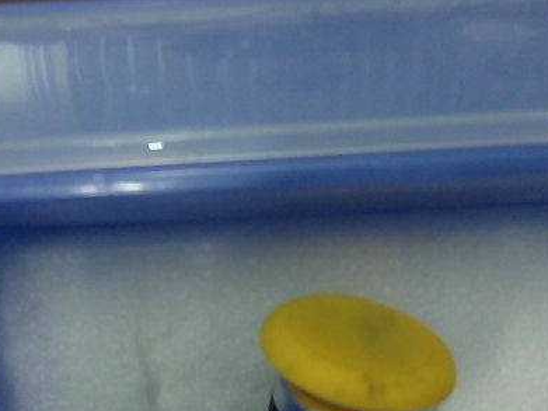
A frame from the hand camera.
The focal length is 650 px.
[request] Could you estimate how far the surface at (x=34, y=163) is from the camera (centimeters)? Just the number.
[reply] 10.3
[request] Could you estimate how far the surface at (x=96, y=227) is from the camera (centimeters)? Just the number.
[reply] 14.5
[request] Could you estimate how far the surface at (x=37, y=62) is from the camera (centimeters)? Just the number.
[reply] 11.1
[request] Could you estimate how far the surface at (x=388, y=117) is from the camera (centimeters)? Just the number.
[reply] 10.6
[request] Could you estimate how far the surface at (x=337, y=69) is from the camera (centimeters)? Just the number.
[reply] 11.0
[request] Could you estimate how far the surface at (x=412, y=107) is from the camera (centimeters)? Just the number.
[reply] 10.7
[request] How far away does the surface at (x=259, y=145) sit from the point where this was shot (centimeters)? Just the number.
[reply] 10.4
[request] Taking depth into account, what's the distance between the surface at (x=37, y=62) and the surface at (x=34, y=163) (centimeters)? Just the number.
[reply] 1.9
